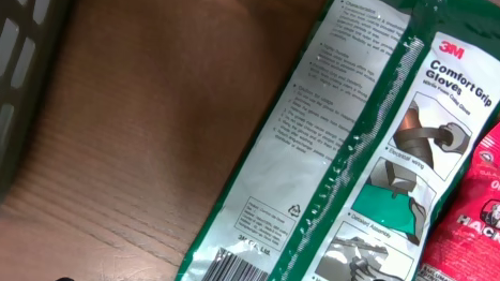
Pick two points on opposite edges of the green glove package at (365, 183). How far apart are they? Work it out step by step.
Physical span ~ 12.8 cm
Edges: (260, 127), (433, 220)
Span in pixels = sqrt((433 - 260)**2 + (220 - 127)**2) = 196 px
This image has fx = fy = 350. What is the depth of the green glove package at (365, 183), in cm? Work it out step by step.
Distance = focal length * physical span / span in pixels = 350 * 12.8 / 196 = 22.9 cm
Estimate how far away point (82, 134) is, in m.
0.24
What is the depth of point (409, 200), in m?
0.22
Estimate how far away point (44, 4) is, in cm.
18.8
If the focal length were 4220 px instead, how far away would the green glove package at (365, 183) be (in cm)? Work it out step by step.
Distance = focal length * physical span / span in pixels = 4220 * 12.8 / 196 = 275.6 cm
